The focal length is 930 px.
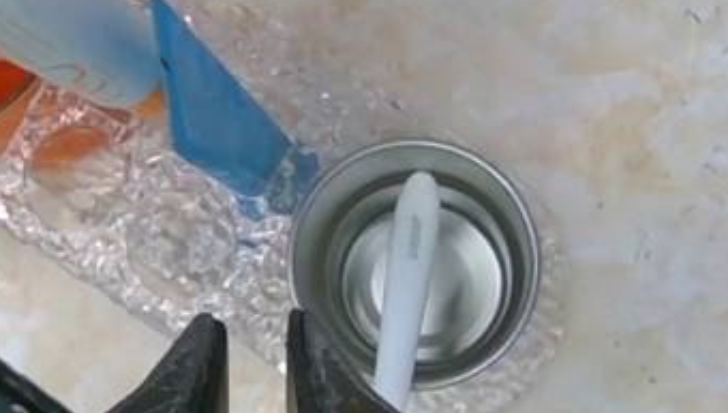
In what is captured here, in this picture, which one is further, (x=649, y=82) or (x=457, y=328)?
(x=649, y=82)

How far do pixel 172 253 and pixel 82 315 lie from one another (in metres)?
0.104

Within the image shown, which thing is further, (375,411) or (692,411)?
(692,411)

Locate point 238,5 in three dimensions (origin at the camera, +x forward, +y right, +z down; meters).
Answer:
(0.400, -0.055, -0.088)

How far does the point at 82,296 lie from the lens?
0.388 metres

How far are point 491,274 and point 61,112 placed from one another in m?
0.156

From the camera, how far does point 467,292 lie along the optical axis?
31.4 centimetres

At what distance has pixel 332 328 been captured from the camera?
0.300 meters

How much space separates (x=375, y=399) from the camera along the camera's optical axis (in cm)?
10.6

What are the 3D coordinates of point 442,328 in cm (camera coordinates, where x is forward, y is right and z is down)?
(31.4, 2.5, 4.1)

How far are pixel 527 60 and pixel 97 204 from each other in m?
0.183

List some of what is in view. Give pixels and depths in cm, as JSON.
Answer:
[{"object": "steel cup", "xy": [465, 281], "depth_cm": 31.4}]

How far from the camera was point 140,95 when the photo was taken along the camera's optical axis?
0.265 metres

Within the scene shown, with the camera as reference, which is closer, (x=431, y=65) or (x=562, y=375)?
(x=562, y=375)

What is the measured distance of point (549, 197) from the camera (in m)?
0.374

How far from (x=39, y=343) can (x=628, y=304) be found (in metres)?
0.241

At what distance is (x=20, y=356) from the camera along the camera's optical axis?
0.386 metres

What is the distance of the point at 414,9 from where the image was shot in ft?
1.288
